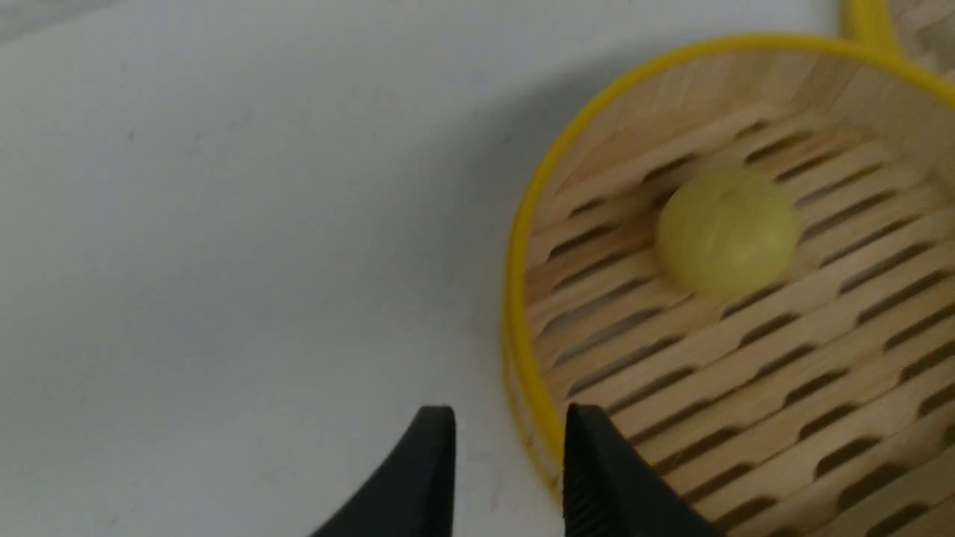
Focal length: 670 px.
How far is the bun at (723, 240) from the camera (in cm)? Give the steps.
Real span ≈ 5.8 cm
Opposite edges: (688, 290), (769, 178)
Apparent span = √((769 - 688)² + (290 - 178)²) = 138 px
Distance from the camera = focal length × real span / apparent span = 670 × 5.8 / 138 = 28.2 cm
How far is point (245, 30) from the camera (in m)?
0.408
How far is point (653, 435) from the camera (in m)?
0.271
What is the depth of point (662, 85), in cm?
32.7
